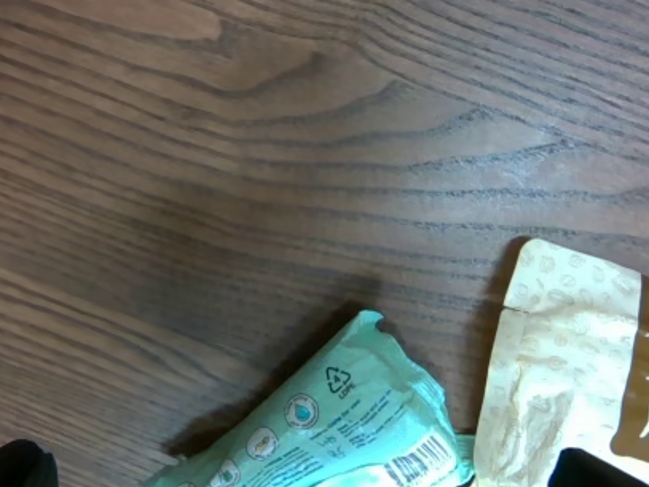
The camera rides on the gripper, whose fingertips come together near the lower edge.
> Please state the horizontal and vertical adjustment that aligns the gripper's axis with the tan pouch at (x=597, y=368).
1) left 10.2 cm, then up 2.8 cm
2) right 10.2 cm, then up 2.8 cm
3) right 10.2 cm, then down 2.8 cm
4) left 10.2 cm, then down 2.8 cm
3)
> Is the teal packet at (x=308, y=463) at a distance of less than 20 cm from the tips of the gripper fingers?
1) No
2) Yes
2)
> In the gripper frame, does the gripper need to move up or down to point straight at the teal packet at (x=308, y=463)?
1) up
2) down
2)
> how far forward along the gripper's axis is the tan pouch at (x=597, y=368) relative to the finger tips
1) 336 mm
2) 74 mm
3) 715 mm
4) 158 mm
2)
